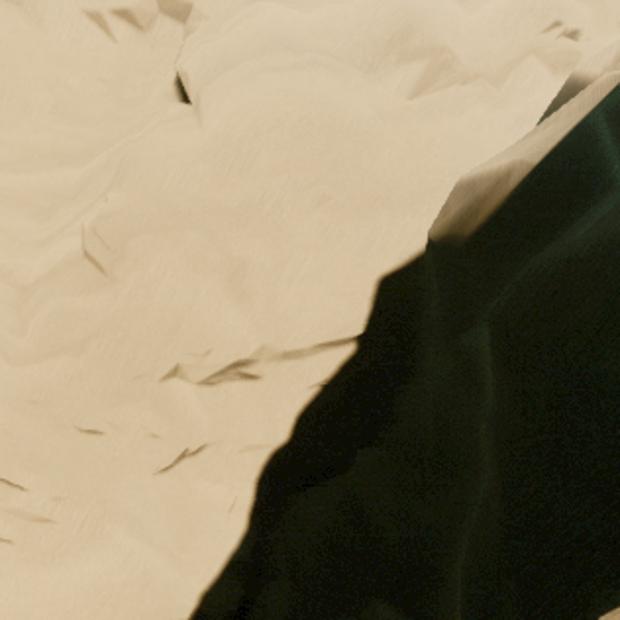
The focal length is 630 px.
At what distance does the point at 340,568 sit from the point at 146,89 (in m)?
9.55

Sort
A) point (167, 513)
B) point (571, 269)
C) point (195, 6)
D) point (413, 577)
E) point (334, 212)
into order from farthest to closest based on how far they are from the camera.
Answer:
point (195, 6)
point (167, 513)
point (334, 212)
point (413, 577)
point (571, 269)

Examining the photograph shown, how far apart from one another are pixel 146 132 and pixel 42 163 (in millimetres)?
2199

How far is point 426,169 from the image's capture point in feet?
31.4

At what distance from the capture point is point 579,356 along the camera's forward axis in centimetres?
216

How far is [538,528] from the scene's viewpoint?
2.22 meters

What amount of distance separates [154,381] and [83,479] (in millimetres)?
1791

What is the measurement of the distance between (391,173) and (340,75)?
5.77ft

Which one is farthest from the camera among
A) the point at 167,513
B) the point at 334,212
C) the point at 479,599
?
the point at 167,513

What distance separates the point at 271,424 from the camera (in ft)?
34.6

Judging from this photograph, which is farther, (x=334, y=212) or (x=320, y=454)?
(x=320, y=454)

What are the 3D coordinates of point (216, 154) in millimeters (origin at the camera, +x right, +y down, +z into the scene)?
(-1331, -2306, 9770)

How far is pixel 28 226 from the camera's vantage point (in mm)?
11415

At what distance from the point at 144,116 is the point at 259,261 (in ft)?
14.7

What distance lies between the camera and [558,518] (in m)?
2.14

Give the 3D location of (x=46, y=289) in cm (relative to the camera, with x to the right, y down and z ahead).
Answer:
(-402, -28, 1032)

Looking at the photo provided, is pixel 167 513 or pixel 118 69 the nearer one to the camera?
pixel 167 513

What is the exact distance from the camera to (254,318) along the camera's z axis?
9498mm

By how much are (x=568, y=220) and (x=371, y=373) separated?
5.99 m

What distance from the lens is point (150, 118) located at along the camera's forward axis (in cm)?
1186

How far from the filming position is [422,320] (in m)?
9.23

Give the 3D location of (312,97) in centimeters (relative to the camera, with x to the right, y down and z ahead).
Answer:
(10, -312, 952)

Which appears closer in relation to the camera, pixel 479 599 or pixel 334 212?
pixel 479 599
